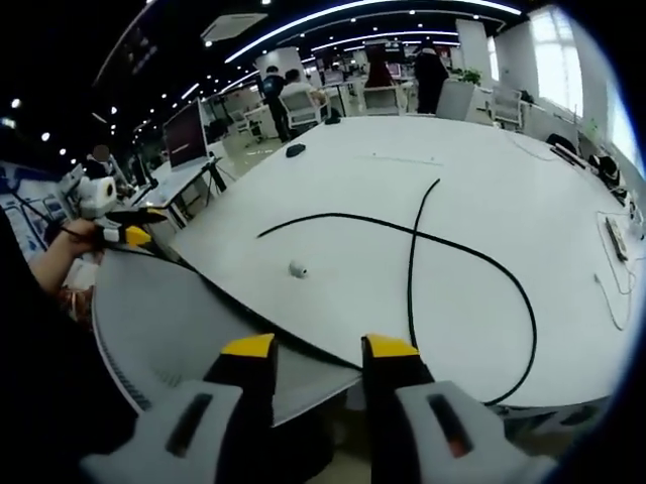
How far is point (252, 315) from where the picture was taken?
13.82 inches

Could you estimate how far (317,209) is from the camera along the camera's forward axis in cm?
50.2

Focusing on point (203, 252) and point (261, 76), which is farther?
point (261, 76)

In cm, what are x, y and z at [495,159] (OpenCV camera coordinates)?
(56.7, -27.9, 48.7)

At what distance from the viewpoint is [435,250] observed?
33.2cm

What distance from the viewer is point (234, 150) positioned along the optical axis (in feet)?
13.900

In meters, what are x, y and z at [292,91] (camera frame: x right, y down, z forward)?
(-0.367, -1.863, 2.085)

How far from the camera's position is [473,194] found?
1.323 feet

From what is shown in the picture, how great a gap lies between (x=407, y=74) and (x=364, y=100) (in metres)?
1.287

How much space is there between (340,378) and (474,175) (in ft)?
1.884

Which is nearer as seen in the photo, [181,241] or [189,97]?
[181,241]

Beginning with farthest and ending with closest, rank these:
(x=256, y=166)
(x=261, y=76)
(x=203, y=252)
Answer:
(x=261, y=76) > (x=256, y=166) > (x=203, y=252)

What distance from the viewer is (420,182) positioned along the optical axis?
0.481 metres

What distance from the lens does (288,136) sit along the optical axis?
3.480 m

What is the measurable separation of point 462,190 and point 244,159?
3894 millimetres

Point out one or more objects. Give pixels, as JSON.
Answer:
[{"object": "long black cable", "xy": [416, 232]}]

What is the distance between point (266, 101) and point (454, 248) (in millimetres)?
3731

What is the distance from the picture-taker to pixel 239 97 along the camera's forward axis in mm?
4376
